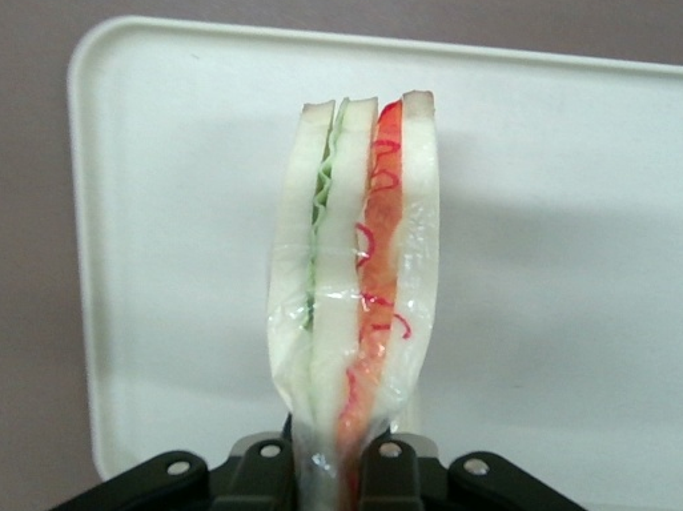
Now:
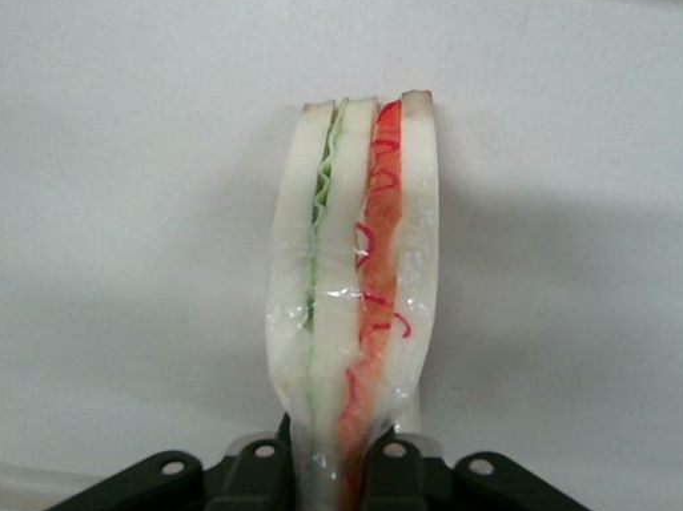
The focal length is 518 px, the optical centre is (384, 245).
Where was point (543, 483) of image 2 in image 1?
on the gripper
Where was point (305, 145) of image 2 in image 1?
moved
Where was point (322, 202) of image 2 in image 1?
moved
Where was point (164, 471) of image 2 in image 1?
on the gripper
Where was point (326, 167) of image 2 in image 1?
moved
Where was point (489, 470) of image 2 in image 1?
on the gripper
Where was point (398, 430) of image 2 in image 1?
on the gripper
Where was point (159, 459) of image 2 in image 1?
on the gripper
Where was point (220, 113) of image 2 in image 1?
hidden
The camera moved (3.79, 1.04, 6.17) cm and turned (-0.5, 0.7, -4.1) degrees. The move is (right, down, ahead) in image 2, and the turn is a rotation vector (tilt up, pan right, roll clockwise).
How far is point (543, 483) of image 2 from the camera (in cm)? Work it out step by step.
Same point in image 1: it moves with the camera, so can't triangulate
Depth ≈ 10.4 cm
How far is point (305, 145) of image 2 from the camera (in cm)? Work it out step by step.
Same point in image 1: it moved, so can't triangulate
Depth ≈ 16.0 cm
